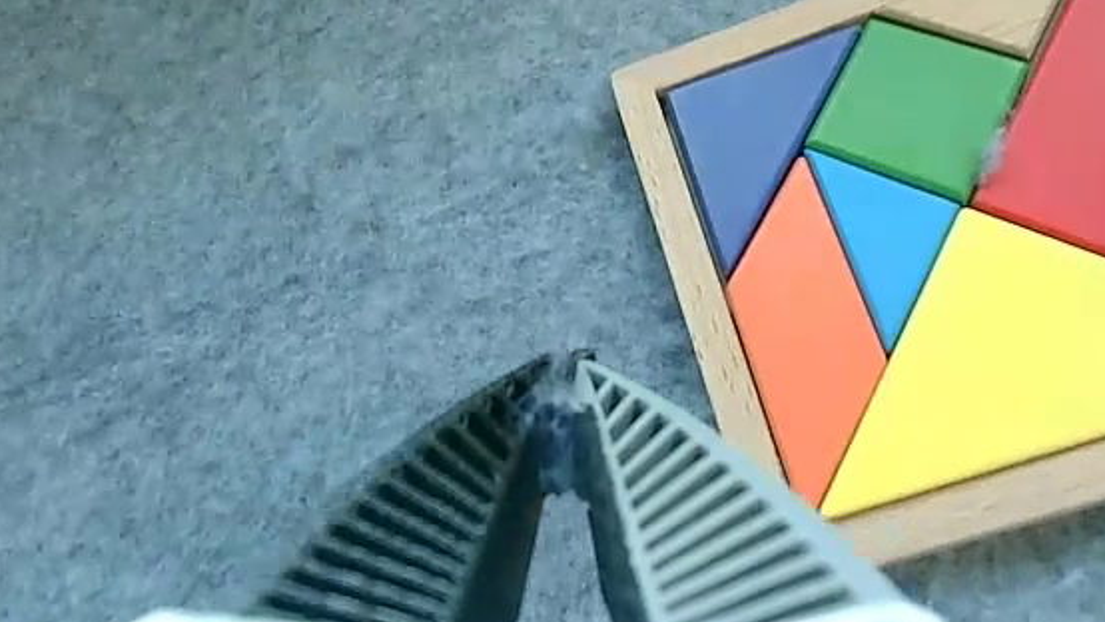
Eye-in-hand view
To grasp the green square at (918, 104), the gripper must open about 3.4 centimetres.
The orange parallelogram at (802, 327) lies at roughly 18.3 centimetres from the camera.
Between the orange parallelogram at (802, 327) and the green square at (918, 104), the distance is 5.6 centimetres.
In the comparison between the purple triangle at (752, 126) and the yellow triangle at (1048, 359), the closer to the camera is the yellow triangle.
